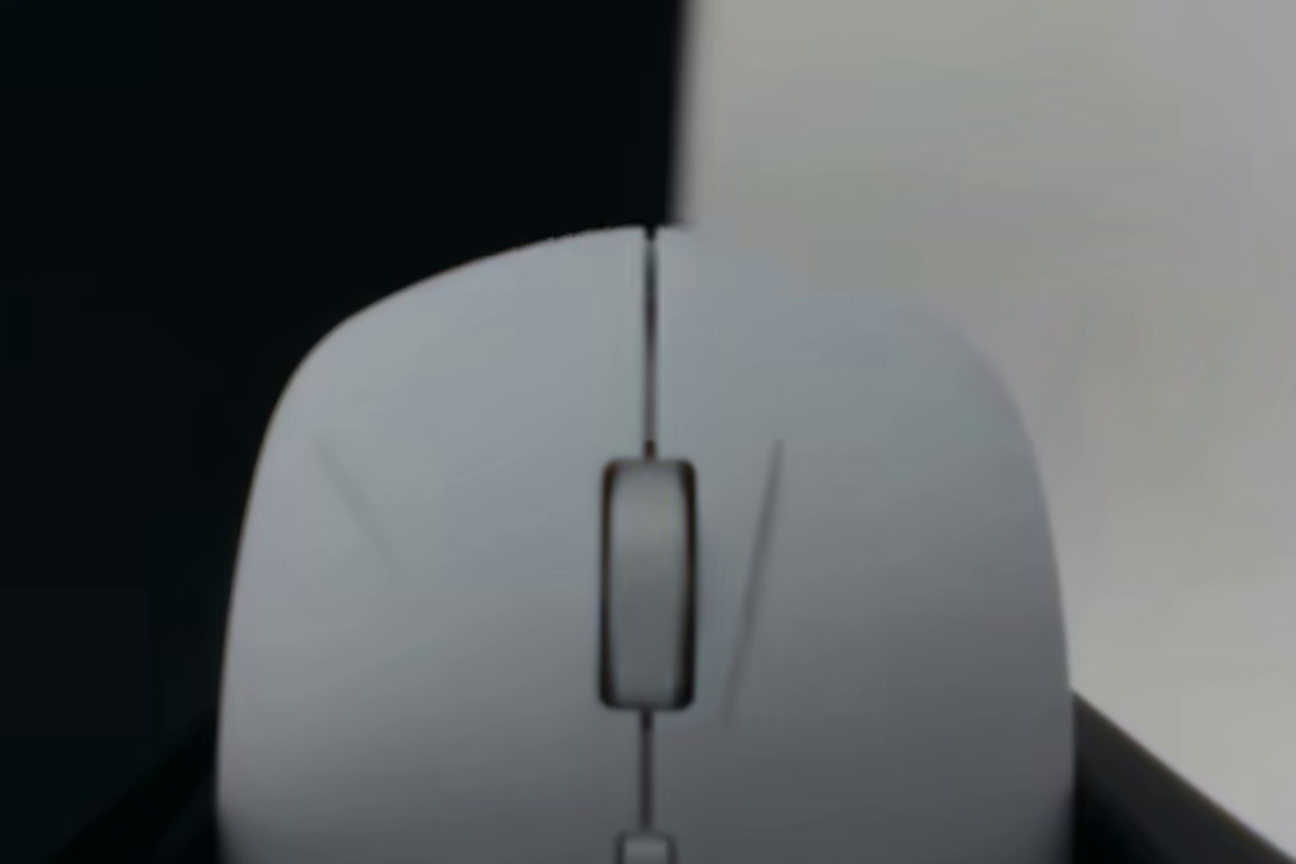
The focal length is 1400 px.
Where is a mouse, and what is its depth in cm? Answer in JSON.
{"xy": [644, 627], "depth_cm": 10.0}
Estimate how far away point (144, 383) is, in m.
0.201
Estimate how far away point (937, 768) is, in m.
0.100
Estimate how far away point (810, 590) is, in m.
0.101
